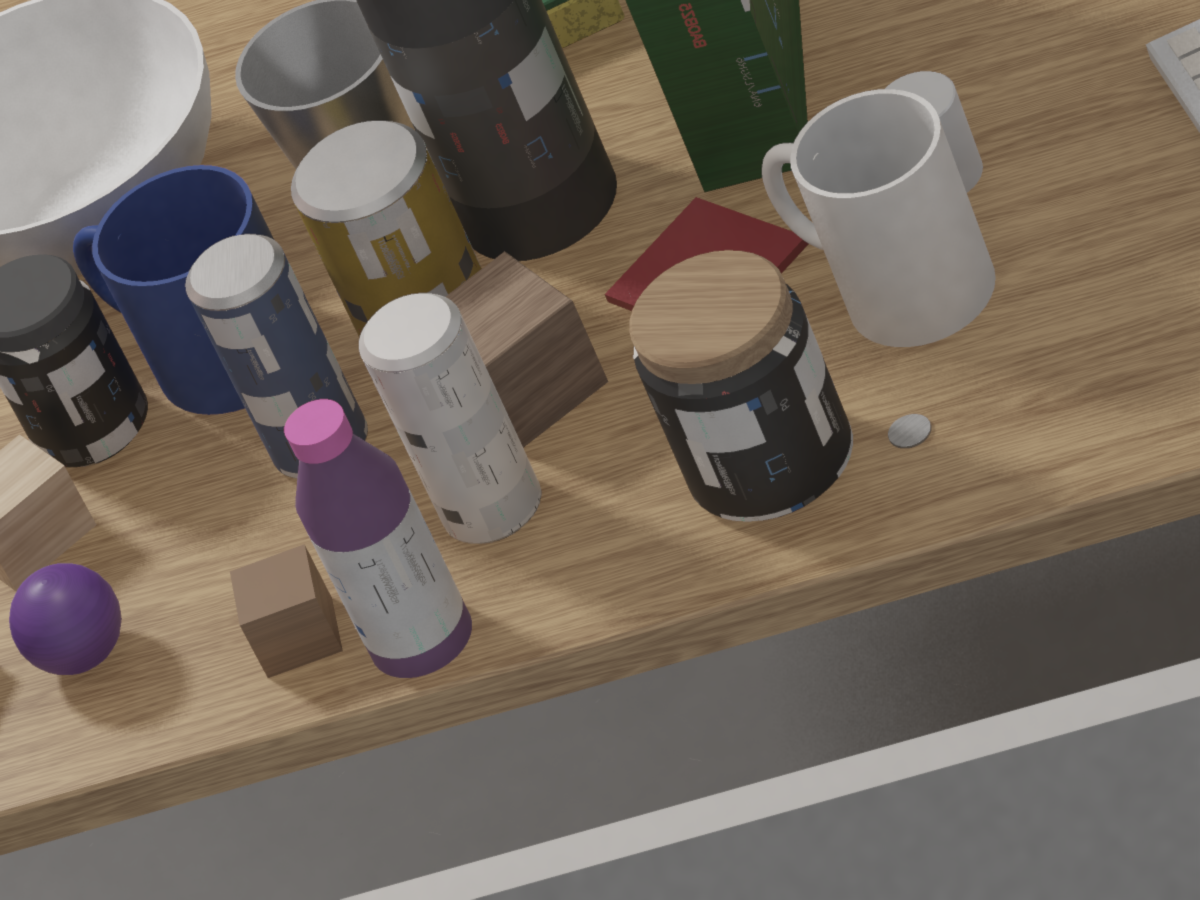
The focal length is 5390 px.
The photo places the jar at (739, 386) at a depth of two hundred sixty centimetres.
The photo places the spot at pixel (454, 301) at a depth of two hundred seventy-six centimetres.
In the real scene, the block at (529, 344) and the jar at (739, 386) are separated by seventeen centimetres, point to point.
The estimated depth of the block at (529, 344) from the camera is two hundred seventy-three centimetres.
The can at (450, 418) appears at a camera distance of two hundred sixty-five centimetres.
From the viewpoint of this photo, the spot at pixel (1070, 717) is two hundred eighteen centimetres away.
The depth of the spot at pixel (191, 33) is two hundred ninety-five centimetres.
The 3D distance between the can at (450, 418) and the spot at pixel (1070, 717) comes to fifty-six centimetres.
